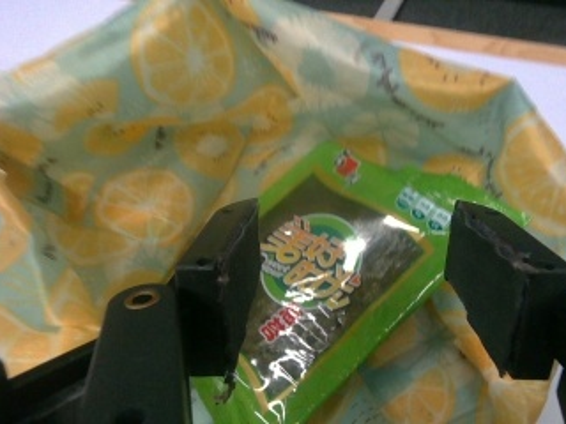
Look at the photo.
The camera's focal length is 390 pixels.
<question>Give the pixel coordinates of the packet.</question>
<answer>(340, 292)</answer>
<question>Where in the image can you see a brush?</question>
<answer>not found</answer>
